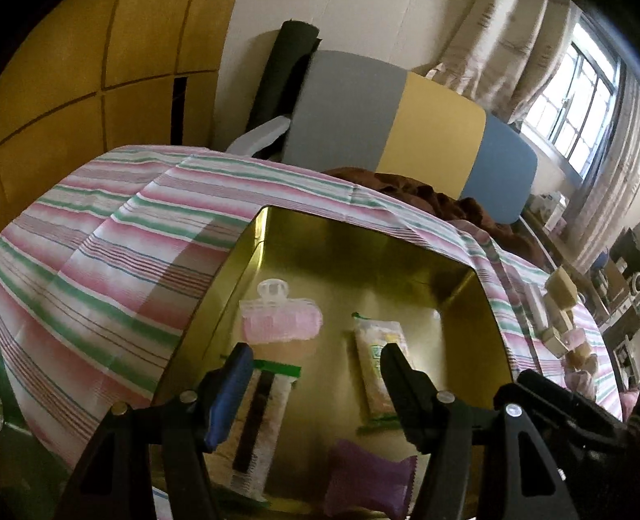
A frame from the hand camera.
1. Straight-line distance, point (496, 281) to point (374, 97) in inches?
31
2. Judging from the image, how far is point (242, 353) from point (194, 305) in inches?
5
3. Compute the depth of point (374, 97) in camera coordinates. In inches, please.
31
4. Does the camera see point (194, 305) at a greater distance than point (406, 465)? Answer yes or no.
Yes.
